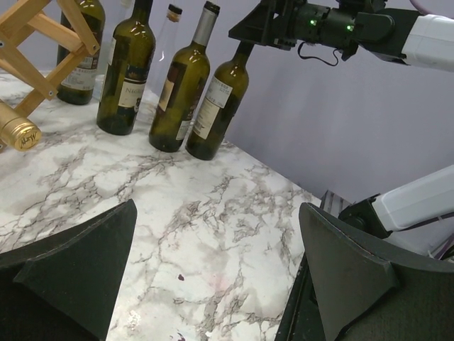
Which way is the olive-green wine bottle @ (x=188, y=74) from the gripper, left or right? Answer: left
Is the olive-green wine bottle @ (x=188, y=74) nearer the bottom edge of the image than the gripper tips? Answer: no
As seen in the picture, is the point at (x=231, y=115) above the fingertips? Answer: yes
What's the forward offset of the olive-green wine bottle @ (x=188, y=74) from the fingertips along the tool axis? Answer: 39.1 centimetres
